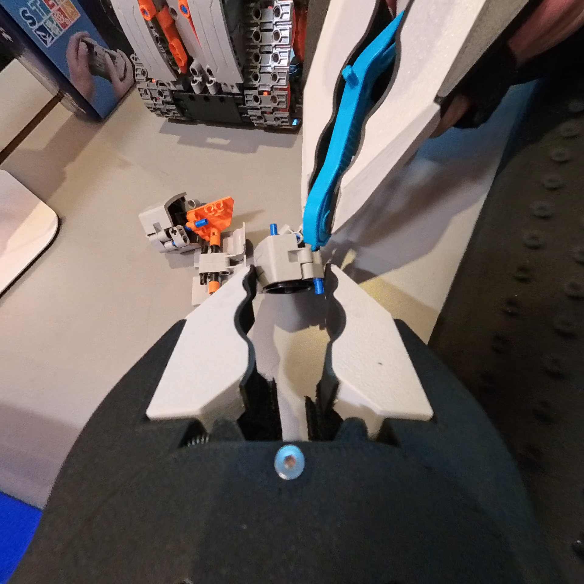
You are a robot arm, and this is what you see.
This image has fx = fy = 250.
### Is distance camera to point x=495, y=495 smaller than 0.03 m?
no

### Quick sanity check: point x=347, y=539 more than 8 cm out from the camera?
no

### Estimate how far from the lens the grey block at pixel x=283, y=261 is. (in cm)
12.4

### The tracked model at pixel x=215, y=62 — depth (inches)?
7.1

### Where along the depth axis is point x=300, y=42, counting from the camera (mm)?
225

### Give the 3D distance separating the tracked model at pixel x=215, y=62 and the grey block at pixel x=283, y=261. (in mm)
173

